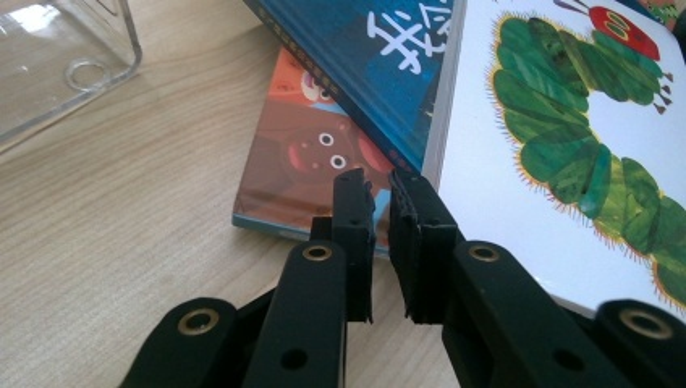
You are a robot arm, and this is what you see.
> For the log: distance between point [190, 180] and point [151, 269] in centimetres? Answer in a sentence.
I'd say 3.5 cm.
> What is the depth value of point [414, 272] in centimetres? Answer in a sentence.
That's 7.8 cm.
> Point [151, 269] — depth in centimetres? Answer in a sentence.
I'd say 11.8 cm.
